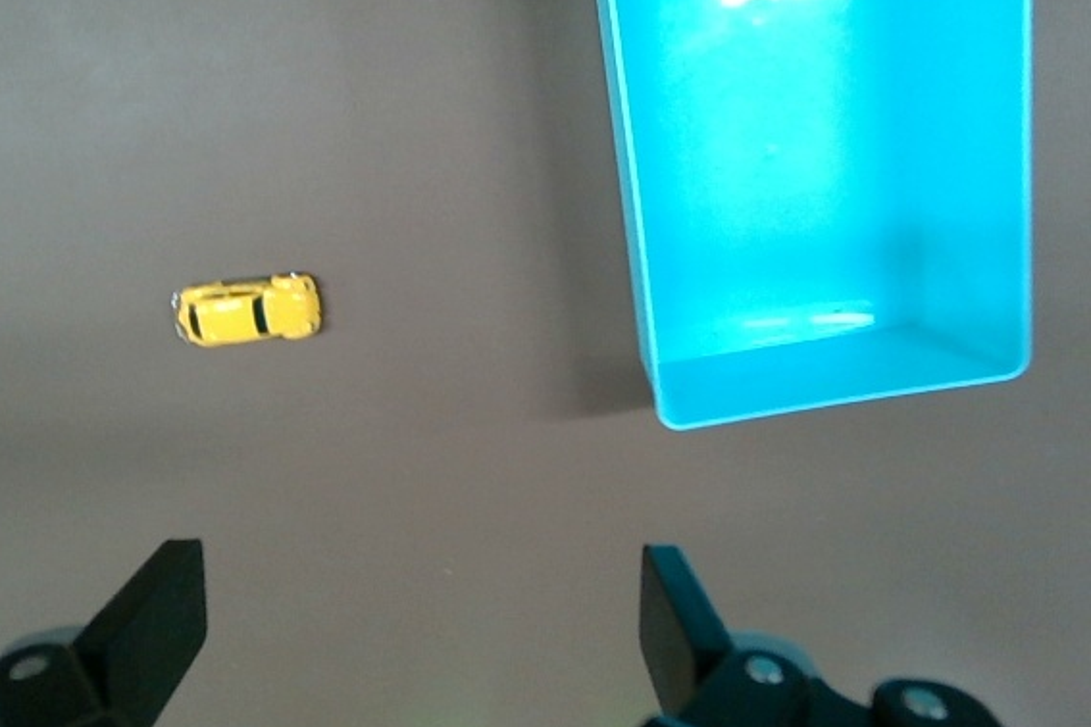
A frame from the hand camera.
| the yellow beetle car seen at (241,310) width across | 4.6 centimetres |
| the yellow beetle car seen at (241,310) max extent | 11.2 centimetres |
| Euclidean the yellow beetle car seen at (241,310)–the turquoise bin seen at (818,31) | 46.1 centimetres |
